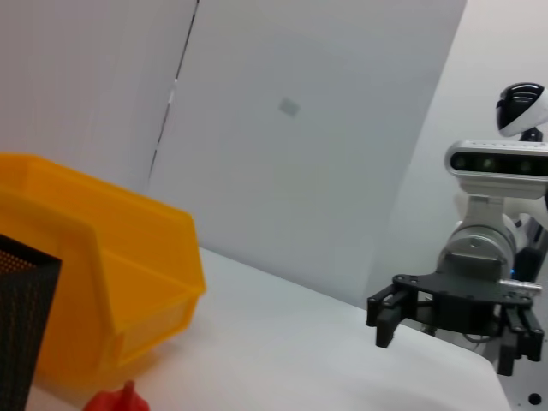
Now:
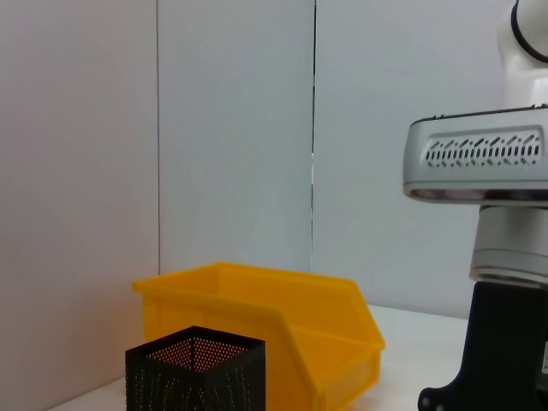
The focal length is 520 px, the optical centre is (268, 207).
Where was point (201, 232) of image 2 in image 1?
[19, 115]
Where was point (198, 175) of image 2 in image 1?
[31, 42]
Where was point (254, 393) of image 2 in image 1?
[31, 322]
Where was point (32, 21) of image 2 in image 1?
out of view
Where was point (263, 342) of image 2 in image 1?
[59, 261]
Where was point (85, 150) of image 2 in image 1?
out of view
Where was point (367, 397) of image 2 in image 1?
[170, 342]
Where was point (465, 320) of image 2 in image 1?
[284, 280]
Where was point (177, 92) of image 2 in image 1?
out of view
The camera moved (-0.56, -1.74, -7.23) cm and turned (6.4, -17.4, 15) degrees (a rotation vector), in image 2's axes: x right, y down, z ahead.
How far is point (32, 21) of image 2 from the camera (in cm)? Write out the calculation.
Same point in image 1: out of view, so can't triangulate
Depth ~ 46.9 cm
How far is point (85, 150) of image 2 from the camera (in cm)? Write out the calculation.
Same point in image 1: out of view, so can't triangulate
Depth ~ 52.8 cm
